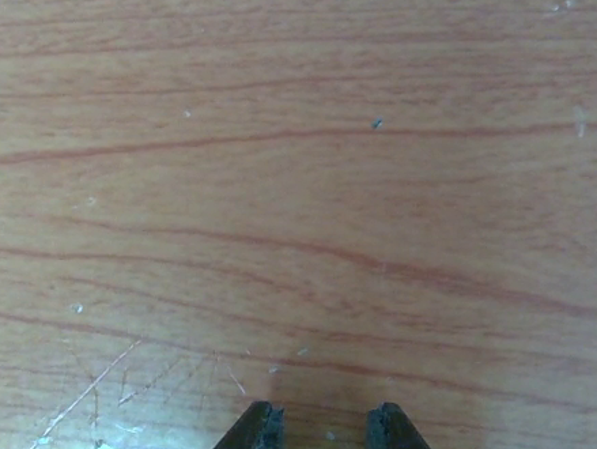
Input: Quick one: depth of the point at (x=193, y=34) in inches?
Output: 3.7 inches
Input: Tell me the distance from the camera to the point at (x=144, y=377). (in inches)
Output: 3.9 inches
Input: The point at (x=274, y=373) is how far from the camera in inches?
Output: 3.8 inches
Input: Where along the depth axis is the point at (x=381, y=6), counting from the camera in inches?
Output: 3.6 inches
Input: How far away does the point at (x=132, y=306) sit from the point where this was shot in inches?
Output: 3.9 inches
Input: Can you tell how far the point at (x=123, y=153) is from the camera in inches?
Output: 3.8 inches
Input: How far apart are the point at (x=410, y=331) and the point at (x=123, y=153) in real space, point to point in inches?
Output: 2.4 inches
